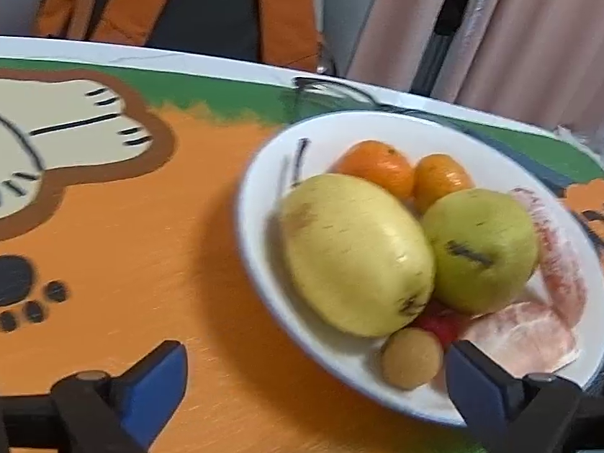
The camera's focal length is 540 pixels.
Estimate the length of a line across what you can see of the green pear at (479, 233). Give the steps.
Real size ≈ 5.9 cm
Edges: (472, 188), (494, 312)
Apparent size = √((494 − 472)² + (312 − 188)²) = 126 px
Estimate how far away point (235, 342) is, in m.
0.238
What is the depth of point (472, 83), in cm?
168.1
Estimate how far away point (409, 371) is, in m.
0.215
